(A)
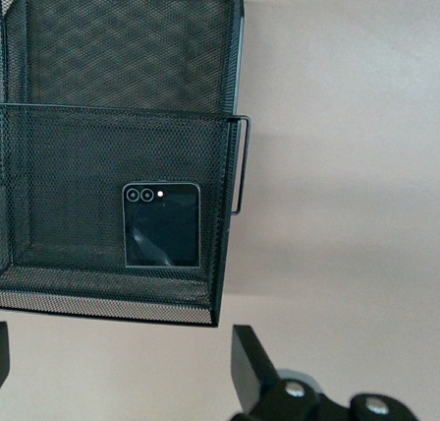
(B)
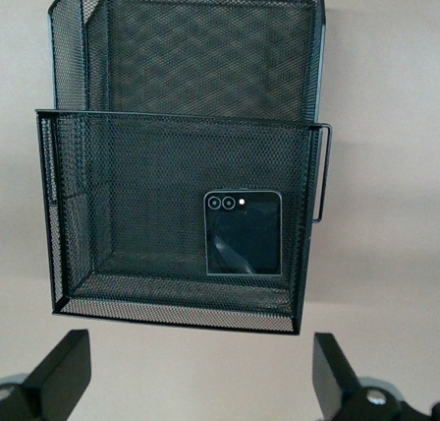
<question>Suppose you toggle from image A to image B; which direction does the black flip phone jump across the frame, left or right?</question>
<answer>right</answer>
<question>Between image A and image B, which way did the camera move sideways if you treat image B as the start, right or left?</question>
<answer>right</answer>
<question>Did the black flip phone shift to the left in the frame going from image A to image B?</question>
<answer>no</answer>
